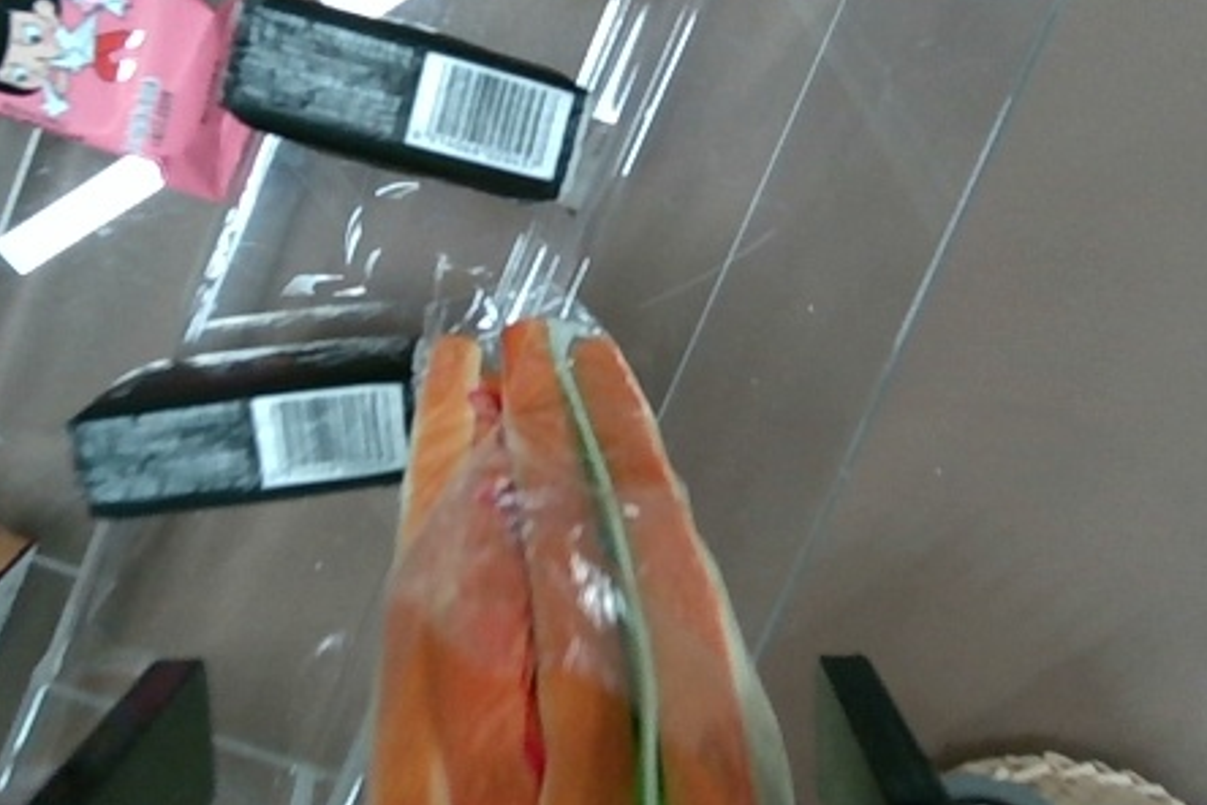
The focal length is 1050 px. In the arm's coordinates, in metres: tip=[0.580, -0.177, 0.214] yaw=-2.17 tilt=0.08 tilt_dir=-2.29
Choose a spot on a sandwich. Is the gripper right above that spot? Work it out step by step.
Sandwich: pixel (558, 645)
Spot straight below the gripper: (522, 668)
Offset right in the image: about 0.004 m
Offset up in the image: about 0.008 m
Image right, in the arm's axes = (cos(yaw), sin(yaw)) = (cos(-2.17), sin(-2.17)) = (-0.564, -0.826)
Image up, in the arm's axes = (-sin(yaw), cos(yaw)) = (0.826, -0.564)
Move = offset right * image right + offset up * image up = 0.004 * (-0.564, -0.826) + 0.008 * (0.826, -0.564) = (0.004, -0.008) m
Target = tip + move = (0.580, -0.177) + (0.004, -0.008) = (0.584, -0.185) m
Distance to move = sqrt(0.004^2 + (-0.008)^2) = 0.009 m
Lined up (within 0.02 m)? 0.009 < 0.02, so yes
